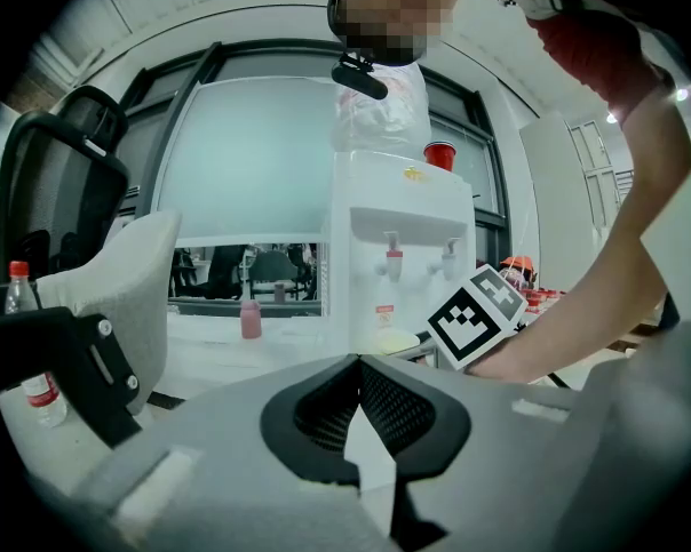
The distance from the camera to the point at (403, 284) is 30.9cm.
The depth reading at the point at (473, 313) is 14.0cm.
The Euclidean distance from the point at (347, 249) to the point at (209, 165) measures 113.7cm.
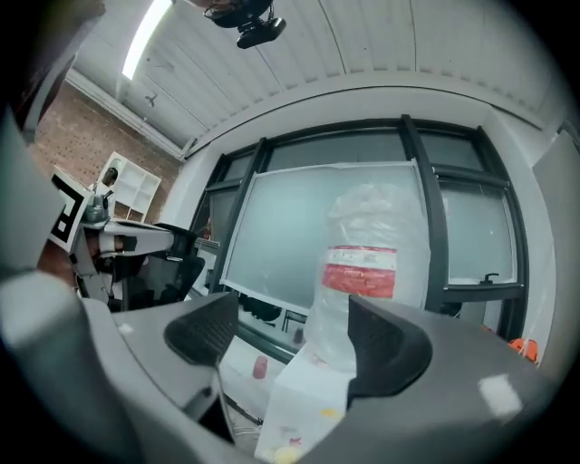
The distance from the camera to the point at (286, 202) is 122.5cm.
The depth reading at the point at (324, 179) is 113.1cm.
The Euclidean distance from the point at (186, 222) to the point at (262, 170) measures 131.4cm.
